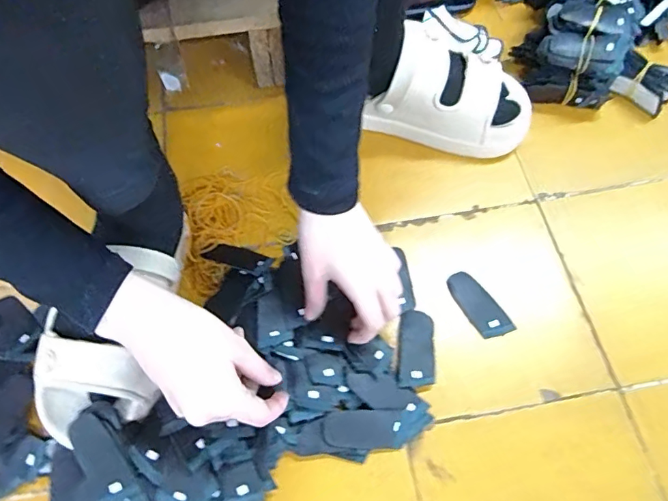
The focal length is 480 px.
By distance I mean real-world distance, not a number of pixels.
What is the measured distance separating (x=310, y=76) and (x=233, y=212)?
0.203 meters

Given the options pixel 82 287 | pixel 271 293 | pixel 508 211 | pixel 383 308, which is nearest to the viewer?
pixel 82 287

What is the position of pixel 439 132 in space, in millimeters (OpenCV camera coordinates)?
(114, -129, 535)

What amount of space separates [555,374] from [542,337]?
0.114 feet

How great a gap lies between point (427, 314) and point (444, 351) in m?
0.038

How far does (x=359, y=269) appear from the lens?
0.408m

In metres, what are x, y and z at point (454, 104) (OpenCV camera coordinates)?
(0.124, -0.152, 0.510)

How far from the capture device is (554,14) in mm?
564

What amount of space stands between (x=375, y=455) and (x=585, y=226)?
32.1 centimetres

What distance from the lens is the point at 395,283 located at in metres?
0.435

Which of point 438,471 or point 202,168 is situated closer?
point 438,471

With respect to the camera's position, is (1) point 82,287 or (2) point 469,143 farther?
(2) point 469,143

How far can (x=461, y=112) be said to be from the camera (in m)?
0.511

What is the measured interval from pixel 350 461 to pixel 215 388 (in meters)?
0.153

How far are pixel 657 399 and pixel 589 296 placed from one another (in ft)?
0.338

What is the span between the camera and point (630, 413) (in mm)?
440

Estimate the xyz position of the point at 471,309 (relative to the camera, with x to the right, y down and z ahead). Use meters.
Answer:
(0.134, 0.058, 0.479)

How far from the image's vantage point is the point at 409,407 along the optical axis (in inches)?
16.95

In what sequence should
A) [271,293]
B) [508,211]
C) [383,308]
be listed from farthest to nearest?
[508,211]
[271,293]
[383,308]

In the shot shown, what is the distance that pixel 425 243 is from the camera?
0.509 m

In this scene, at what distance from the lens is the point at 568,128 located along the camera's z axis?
57.5 centimetres

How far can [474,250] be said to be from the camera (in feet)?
1.662

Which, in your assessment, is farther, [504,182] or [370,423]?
[504,182]
